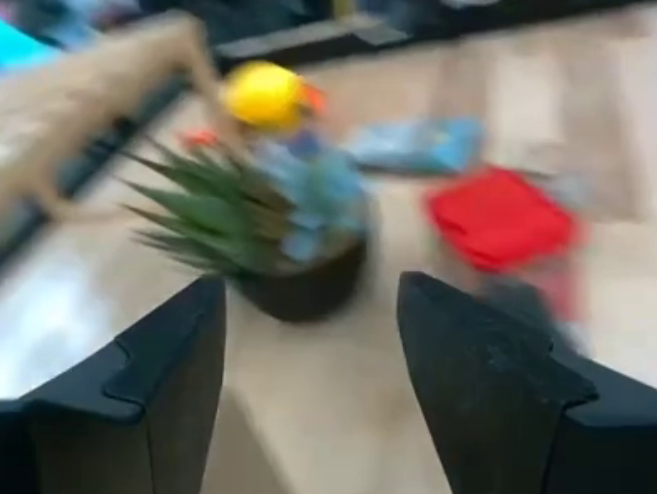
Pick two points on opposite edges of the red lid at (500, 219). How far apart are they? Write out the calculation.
Actual span ~ 4.8 cm
Opposite edges: (450, 242), (549, 198)
Span in pixels = sqrt((549 - 450)**2 + (242 - 198)**2) = 108 px
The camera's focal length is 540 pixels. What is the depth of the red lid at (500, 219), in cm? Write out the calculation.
Depth = focal length * actual span / span in pixels = 540 * 4.8 / 108 = 24.0 cm
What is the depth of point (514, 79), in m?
0.53
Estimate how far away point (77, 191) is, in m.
0.66
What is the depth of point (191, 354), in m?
0.08
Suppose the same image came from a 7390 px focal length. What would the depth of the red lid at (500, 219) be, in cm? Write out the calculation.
Depth = focal length * actual span / span in pixels = 7390 * 4.8 / 108 = 328.4 cm
